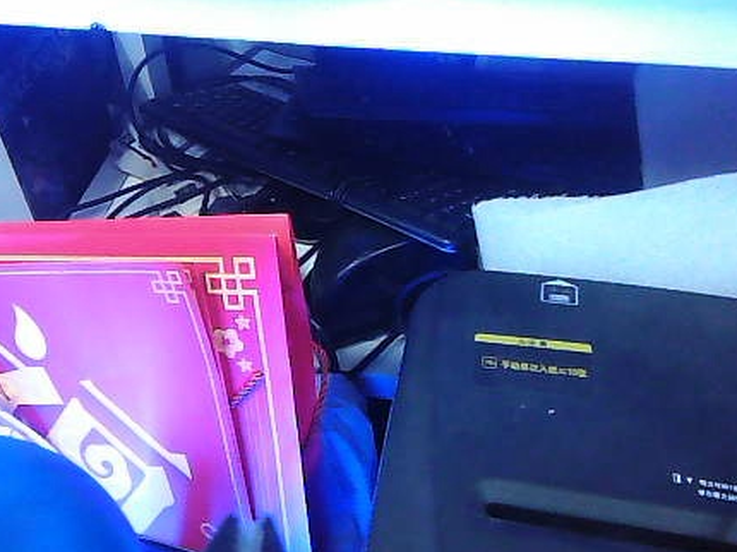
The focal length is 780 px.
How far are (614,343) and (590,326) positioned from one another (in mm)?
17

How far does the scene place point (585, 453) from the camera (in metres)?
0.438

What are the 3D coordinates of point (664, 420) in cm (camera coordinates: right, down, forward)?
(16.4, 8.0, 45.3)

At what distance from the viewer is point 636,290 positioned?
1.725 feet

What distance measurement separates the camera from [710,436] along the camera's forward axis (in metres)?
0.447

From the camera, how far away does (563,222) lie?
54.0 cm

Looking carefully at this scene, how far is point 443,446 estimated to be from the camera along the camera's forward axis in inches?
17.34

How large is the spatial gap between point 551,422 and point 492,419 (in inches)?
1.26

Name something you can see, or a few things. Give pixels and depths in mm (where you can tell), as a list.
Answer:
- keyboard (328, 153)
- black shredder (619, 468): 432 mm
- pink box (72, 366)

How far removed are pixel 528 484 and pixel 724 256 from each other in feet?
0.704

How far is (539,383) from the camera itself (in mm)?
469

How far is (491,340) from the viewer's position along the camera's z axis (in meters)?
0.492

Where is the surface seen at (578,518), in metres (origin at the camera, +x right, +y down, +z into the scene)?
(0.105, 0.122, 0.411)

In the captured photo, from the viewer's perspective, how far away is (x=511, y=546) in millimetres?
403
